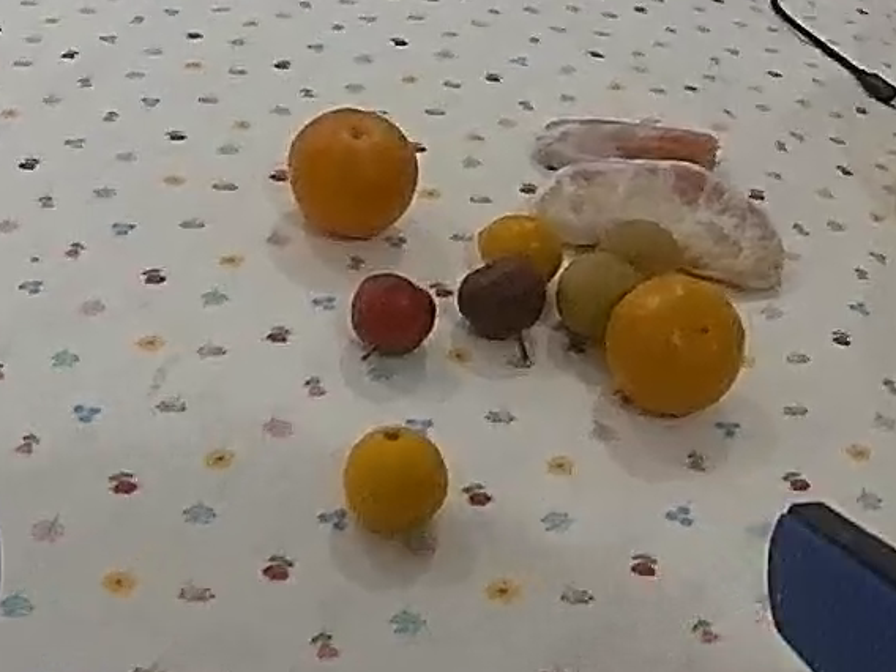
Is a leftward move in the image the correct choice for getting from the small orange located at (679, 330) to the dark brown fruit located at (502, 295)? yes
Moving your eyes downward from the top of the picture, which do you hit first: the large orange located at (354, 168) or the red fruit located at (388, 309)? the large orange
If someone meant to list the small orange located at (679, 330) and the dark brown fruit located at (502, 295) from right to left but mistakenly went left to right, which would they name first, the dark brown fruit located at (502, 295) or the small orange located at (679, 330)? the dark brown fruit
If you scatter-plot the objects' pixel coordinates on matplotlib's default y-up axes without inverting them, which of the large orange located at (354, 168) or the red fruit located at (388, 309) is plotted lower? the large orange
